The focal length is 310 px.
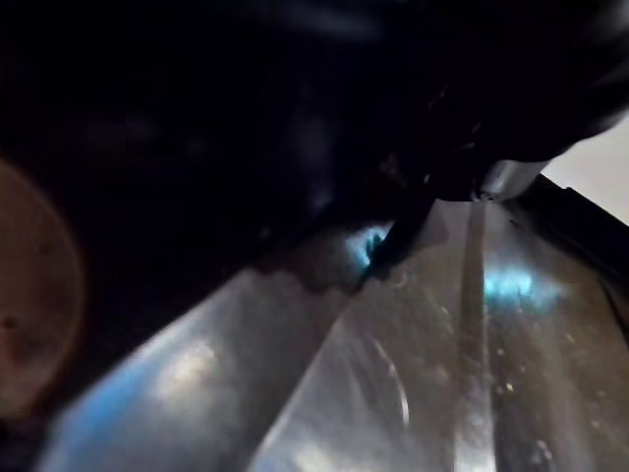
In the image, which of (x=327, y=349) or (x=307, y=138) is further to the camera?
(x=307, y=138)

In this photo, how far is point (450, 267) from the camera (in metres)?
0.11

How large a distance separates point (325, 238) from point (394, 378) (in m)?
0.04

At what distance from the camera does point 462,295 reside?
0.10 metres

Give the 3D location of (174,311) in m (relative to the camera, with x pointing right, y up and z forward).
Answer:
(-0.029, -0.011, 0.061)

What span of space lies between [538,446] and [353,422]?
5.2 cm

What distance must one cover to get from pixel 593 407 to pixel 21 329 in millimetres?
145

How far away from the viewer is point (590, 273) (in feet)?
0.53

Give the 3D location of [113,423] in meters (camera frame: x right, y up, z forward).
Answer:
(-0.030, -0.025, 0.045)

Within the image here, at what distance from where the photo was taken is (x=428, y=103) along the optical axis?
0.10 meters

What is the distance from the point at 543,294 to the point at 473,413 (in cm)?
8.1

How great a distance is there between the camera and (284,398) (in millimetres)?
58

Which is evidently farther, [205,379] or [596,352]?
[596,352]

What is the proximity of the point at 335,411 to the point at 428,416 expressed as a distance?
2.3 centimetres

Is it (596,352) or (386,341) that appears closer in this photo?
(386,341)

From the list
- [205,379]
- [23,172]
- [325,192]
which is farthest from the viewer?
[325,192]

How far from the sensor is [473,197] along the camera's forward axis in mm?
130

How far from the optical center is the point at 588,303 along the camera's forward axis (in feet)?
0.46

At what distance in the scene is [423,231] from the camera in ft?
0.39

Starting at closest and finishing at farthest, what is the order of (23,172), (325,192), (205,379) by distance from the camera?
(205,379) → (23,172) → (325,192)

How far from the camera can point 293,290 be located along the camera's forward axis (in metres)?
0.08

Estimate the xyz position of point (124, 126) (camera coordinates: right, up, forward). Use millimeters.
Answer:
(-60, 39, 94)
